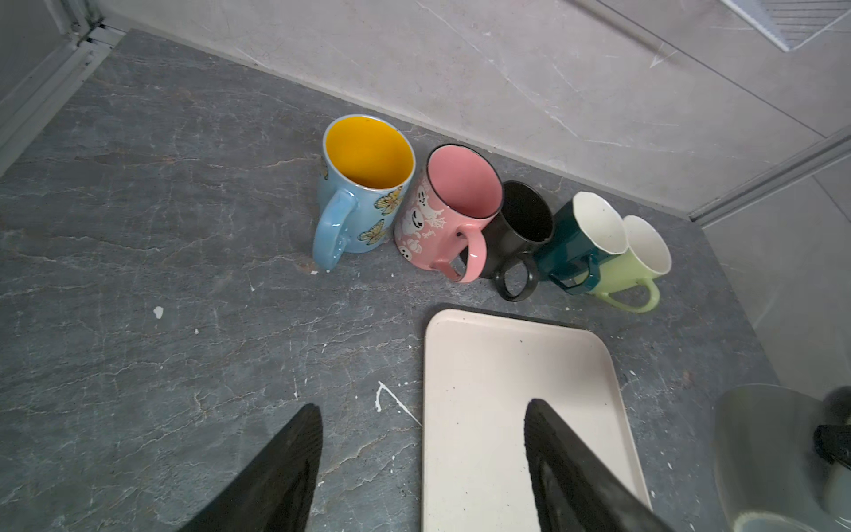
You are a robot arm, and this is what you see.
### If I stand where the camera is, which way do I move my hand to go from the pink mug at (427, 240) to the green mug at (634, 268), right or left?
right

### Which way should the gripper drift, right or left, to steer clear of the green mug at (634, 268)?
left

